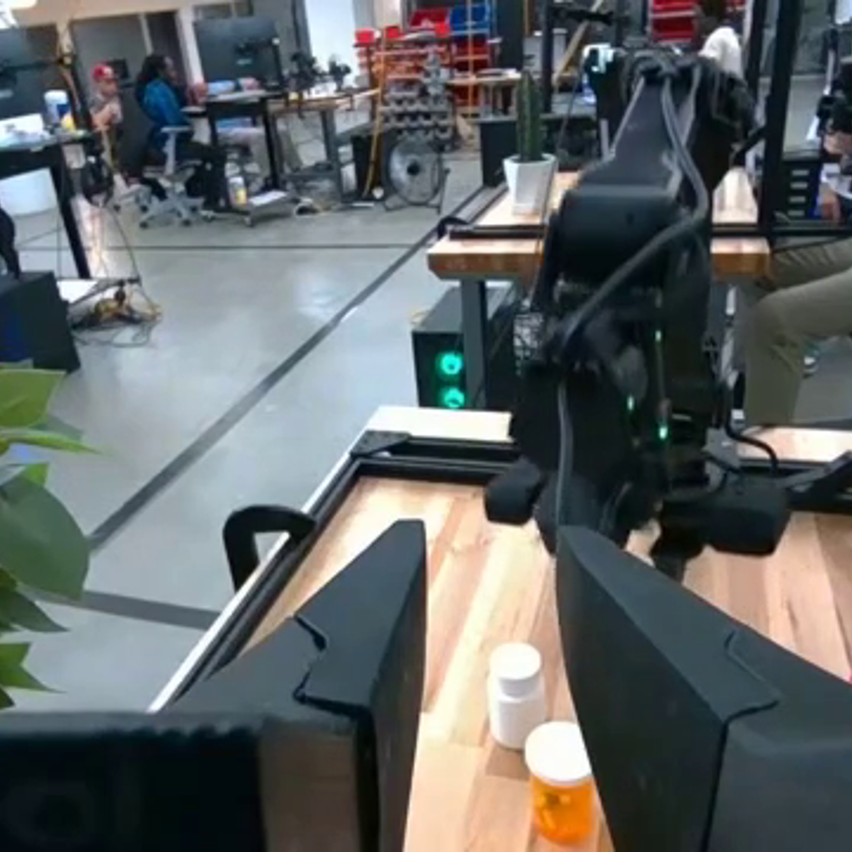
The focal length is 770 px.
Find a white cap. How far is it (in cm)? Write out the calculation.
Location: (554, 744)
Opposite edges: (558, 723), (558, 784)
Size in the image = 784 - 723 = 61 px
Physical size ≈ 3.9 cm
Distance = focal length × physical size / size in the image = 770 × 3.9 / 61 = 49.2 cm
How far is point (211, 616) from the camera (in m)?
2.081
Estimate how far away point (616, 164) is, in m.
0.444
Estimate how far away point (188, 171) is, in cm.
610.2
